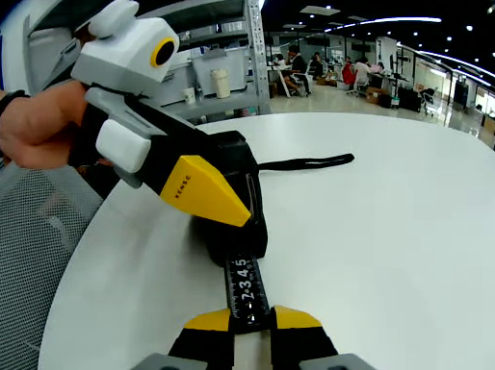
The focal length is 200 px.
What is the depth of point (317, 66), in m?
4.472
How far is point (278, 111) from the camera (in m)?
3.097
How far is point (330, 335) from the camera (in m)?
0.109
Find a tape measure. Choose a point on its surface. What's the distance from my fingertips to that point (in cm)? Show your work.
Where the fingertips would meet: pixel (261, 303), depth: about 12.5 cm
Tape measure: pixel (247, 303), depth: about 11.4 cm
Forward = object depth - fingertip depth = 11.4 - 12.5 = -1.1 cm
Right of the fingertips: about -0.8 cm
Down from the fingertips: about -0.6 cm
Straight-line distance = sqrt(forward^2 + right^2 + down^2) = sqrt((-1.1)^2 + (-0.8)^2 + (-0.6)^2) = 1.5 cm
